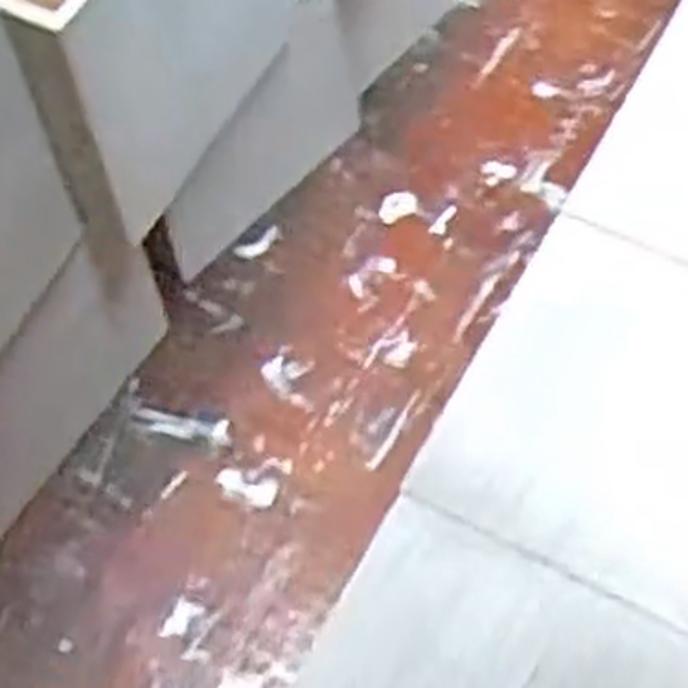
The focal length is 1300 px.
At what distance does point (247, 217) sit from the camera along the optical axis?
558mm

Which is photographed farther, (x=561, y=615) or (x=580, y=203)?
(x=580, y=203)

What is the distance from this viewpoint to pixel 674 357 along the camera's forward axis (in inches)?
15.76

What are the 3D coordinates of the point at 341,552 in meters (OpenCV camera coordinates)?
(-0.001, 0.078, 0.491)

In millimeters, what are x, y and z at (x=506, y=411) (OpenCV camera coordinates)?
(49, 20, 393)

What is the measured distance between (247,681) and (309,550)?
5.3 cm

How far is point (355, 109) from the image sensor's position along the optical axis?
578 mm

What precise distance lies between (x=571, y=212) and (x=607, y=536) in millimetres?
110

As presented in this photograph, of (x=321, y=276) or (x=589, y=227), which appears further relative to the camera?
(x=321, y=276)

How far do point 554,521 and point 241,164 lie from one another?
0.221 meters

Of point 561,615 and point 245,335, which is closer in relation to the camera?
point 561,615

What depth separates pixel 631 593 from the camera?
366 millimetres

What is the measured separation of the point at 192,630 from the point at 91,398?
10.3 centimetres

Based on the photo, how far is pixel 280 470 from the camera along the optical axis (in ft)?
1.667

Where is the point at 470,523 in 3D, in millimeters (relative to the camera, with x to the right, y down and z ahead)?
(36, 52, 377)

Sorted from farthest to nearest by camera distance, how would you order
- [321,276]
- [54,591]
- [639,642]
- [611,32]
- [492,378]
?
[611,32] > [321,276] > [54,591] > [492,378] > [639,642]

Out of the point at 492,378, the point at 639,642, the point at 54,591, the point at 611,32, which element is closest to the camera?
the point at 639,642

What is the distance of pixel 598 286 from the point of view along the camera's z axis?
1.349ft

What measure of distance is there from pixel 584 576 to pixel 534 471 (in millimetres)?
34

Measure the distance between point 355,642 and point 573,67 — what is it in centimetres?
33.1

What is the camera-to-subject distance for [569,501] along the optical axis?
1.246ft

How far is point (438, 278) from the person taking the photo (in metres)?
0.546

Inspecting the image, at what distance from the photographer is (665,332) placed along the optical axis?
0.405 metres
